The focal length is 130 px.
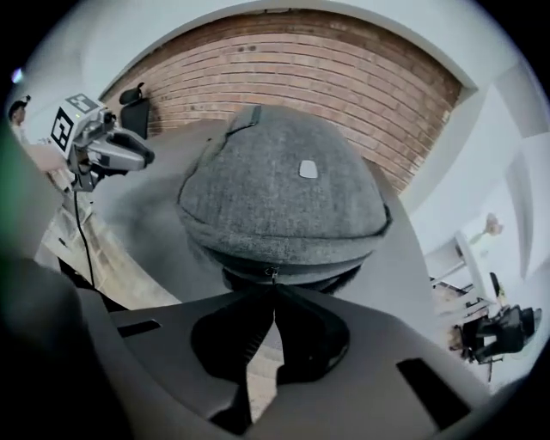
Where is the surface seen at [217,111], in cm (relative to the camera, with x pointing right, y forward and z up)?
(-37.3, 63.7, 70.4)

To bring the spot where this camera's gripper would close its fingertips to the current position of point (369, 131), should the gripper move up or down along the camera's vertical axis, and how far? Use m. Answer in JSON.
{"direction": "up", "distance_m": 0.494}

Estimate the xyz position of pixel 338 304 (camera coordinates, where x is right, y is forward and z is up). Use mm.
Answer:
(37, 65, -50)

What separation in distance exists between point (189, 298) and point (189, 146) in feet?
1.60

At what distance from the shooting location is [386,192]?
0.38m

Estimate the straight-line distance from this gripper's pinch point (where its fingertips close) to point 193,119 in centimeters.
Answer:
116.7

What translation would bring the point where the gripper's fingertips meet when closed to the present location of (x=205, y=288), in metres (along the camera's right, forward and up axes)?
(-0.083, 0.036, -0.032)

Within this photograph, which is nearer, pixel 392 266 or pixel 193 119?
pixel 392 266

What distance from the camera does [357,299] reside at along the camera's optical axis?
0.15 m

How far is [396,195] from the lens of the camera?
38.9 cm

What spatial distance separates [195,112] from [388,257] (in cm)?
124.8

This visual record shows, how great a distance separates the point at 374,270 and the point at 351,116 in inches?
26.77

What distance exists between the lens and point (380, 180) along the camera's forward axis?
0.43m

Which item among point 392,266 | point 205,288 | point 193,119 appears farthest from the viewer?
point 193,119

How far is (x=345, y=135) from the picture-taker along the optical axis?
0.54m

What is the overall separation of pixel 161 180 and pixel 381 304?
508 mm

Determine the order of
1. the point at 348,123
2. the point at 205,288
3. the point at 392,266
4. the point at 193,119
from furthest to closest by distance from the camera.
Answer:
the point at 193,119
the point at 348,123
the point at 392,266
the point at 205,288

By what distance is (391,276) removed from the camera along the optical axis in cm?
18.0

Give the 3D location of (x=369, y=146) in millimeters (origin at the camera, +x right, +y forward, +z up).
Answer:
(476, 528, 386)

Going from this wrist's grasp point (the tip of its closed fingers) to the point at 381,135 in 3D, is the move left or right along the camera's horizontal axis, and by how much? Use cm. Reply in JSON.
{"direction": "right", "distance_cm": 52.4}

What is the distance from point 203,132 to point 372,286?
78.3cm

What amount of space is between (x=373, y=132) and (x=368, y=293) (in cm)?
71.6

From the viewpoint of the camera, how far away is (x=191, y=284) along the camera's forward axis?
5.56 inches

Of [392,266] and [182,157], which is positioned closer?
[392,266]

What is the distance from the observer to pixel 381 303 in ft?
0.49

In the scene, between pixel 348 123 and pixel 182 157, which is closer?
pixel 182 157

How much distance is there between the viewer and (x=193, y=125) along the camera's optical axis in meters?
0.57
